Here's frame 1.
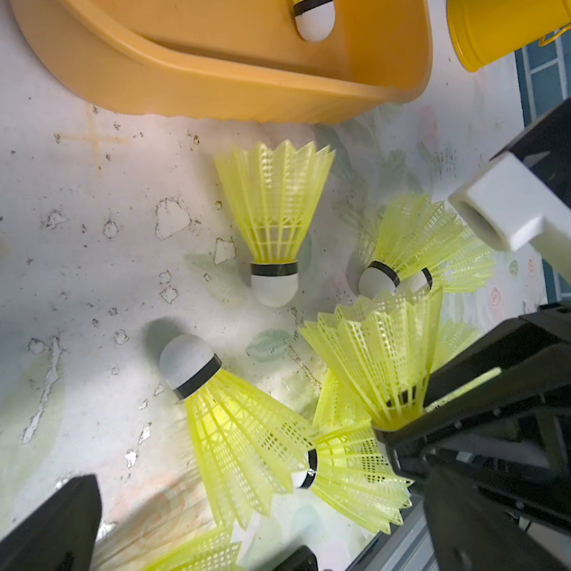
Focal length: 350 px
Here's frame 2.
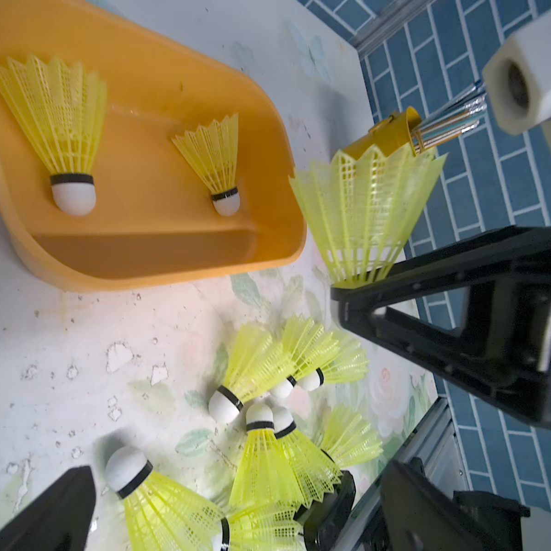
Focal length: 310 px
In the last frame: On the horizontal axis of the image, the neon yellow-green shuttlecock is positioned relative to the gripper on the right.
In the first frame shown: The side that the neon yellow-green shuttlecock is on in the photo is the right.
